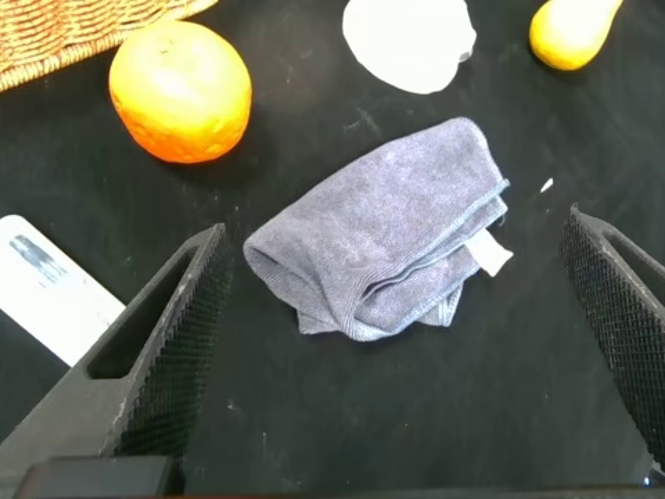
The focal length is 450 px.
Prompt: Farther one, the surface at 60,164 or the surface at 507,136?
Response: the surface at 507,136

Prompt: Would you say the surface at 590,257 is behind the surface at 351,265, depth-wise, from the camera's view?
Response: no

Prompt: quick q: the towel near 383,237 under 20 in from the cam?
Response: yes

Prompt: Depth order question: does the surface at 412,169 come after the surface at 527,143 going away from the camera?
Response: no

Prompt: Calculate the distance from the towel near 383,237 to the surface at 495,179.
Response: ~4.3 in

